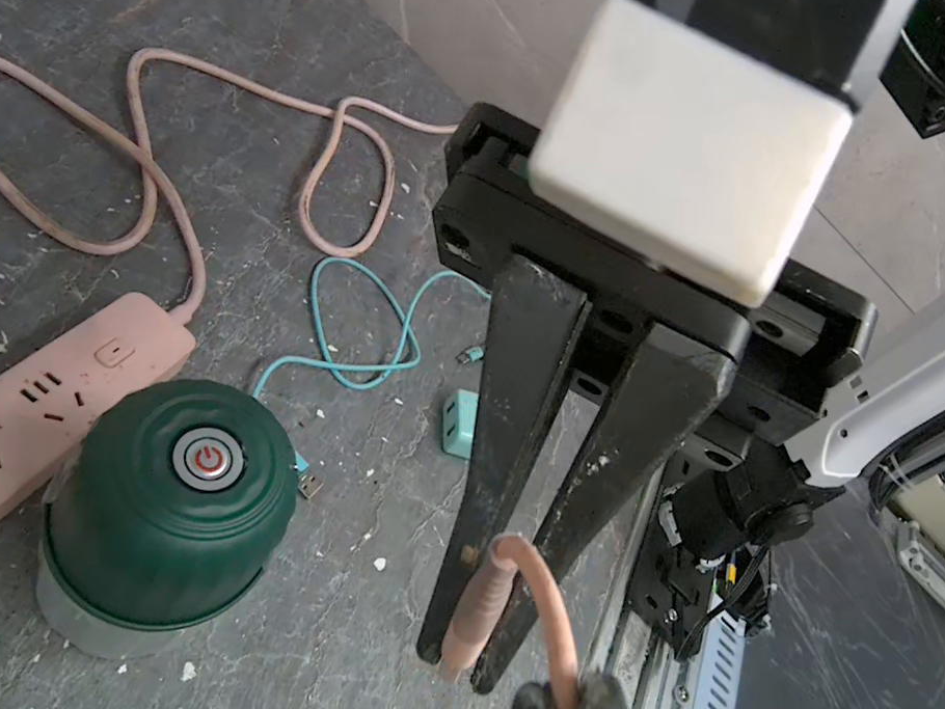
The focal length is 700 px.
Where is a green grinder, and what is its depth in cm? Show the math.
Location: (170, 500)
Edge pixels: (74, 456), (251, 586)
Apparent size = sqrt((251 - 74)^2 + (586 - 456)^2) = 220 px
True size ≈ 8.0 cm
Depth = focal length * true size / apparent size = 700 * 8.0 / 220 = 25.5 cm
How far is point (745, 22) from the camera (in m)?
0.078
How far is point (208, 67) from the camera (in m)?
0.542
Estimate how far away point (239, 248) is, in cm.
47.5
